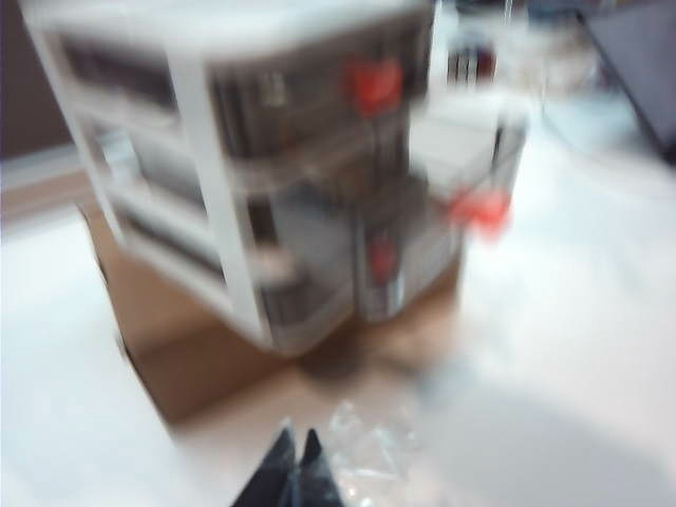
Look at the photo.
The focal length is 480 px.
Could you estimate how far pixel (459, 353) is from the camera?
35 cm from the camera.
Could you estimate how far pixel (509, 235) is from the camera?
47 cm from the camera.
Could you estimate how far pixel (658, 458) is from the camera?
28 cm from the camera.
